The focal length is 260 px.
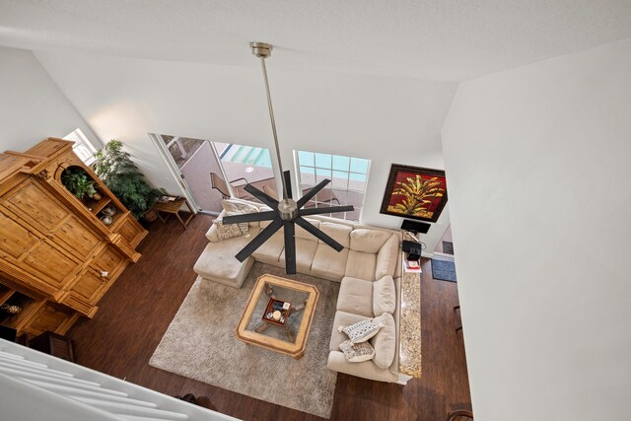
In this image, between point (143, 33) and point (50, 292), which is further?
point (50, 292)

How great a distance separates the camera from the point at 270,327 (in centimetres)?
410

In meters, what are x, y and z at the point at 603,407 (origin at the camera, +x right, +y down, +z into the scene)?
(0.75, 0.51, 0.68)

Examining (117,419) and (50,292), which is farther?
(50,292)

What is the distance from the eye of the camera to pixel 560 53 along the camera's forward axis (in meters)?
1.06

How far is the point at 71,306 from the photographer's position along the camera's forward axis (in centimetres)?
397

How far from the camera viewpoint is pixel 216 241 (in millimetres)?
4734

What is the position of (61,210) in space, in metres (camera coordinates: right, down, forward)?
(-3.57, 0.00, 3.67)

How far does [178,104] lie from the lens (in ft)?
12.2

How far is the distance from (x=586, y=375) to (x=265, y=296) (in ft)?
13.4

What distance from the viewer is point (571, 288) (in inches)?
34.2

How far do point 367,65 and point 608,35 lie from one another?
127 centimetres

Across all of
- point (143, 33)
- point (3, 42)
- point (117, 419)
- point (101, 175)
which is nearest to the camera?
point (117, 419)

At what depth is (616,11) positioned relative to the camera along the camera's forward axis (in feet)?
2.18

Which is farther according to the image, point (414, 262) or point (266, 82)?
point (414, 262)

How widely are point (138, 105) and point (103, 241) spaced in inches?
91.7

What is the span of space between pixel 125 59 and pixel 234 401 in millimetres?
4689

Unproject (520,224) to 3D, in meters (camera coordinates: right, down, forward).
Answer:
(0.96, 0.06, 1.22)

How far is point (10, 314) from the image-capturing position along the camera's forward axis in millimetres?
3482

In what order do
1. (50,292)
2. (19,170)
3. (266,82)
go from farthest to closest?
(50,292), (19,170), (266,82)

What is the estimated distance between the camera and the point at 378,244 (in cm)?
446

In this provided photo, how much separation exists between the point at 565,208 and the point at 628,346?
1.54 feet

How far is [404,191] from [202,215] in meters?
4.25
